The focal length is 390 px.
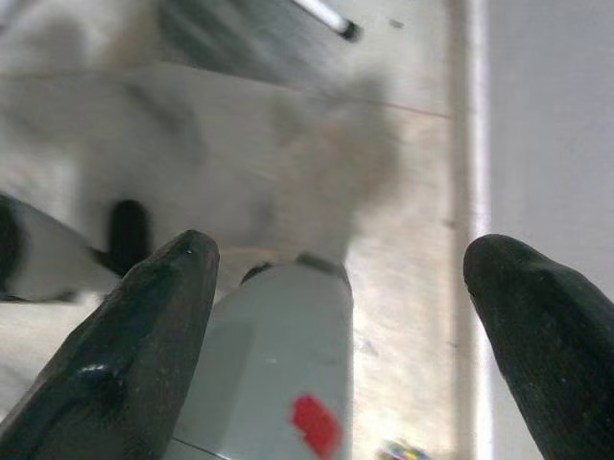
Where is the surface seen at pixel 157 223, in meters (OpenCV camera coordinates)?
(-0.243, -0.009, 0.649)

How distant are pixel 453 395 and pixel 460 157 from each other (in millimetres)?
370

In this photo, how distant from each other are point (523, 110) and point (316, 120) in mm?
310

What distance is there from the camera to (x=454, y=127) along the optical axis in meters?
0.58

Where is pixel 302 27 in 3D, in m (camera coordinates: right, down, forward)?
(0.000, -0.334, 0.636)

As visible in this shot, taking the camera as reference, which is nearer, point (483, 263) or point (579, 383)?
point (579, 383)

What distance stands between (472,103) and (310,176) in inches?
10.31

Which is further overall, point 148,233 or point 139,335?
point 148,233

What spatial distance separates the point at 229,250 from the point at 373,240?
0.24 metres

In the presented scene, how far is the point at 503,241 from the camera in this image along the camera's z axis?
92mm

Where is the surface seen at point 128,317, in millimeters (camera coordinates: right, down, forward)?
(-28, 14, 63)

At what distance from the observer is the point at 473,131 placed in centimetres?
54.2

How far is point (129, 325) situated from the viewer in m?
0.06

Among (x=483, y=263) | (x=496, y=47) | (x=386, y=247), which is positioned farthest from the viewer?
(x=386, y=247)

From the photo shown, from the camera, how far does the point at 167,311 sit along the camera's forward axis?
0.223ft

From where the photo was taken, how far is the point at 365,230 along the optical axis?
24.92 inches

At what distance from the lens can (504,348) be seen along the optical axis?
0.273ft

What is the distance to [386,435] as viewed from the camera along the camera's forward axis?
24.94 inches

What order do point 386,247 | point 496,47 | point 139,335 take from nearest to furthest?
point 139,335, point 496,47, point 386,247

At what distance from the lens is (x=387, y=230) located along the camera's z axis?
633mm

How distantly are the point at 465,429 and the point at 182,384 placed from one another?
62.3cm

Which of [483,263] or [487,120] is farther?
[487,120]

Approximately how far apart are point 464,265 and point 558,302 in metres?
0.04
